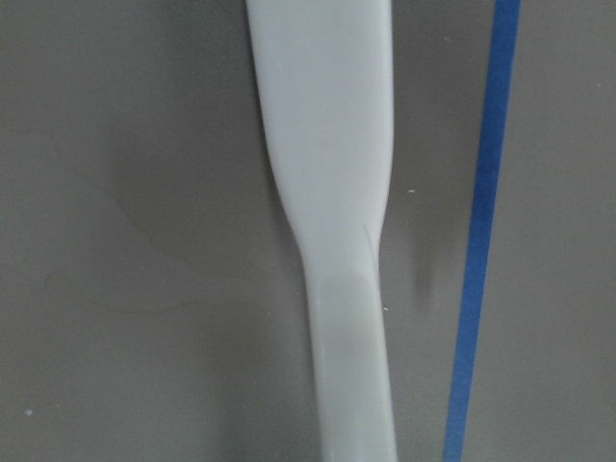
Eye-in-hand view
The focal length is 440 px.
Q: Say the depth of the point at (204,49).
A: 0.169 meters.
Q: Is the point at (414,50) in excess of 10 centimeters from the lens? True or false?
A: True.
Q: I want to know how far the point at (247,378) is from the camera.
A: 0.213 meters.
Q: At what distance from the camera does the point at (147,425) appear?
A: 0.217 meters.
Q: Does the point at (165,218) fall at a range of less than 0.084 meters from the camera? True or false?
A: False.
